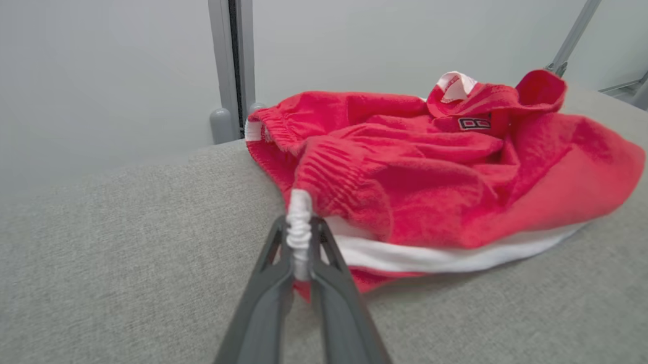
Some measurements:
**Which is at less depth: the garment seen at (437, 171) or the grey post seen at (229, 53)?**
The garment

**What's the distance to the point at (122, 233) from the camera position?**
Around 6.8 inches

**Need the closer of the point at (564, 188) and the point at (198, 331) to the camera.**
The point at (198, 331)

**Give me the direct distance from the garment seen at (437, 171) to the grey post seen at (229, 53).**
Around 18.5 inches

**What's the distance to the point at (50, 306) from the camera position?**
Around 5.2 inches

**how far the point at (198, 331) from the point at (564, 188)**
Around 8.3 inches

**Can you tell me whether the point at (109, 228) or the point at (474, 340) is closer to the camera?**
The point at (474, 340)

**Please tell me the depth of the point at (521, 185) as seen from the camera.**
Around 7.3 inches

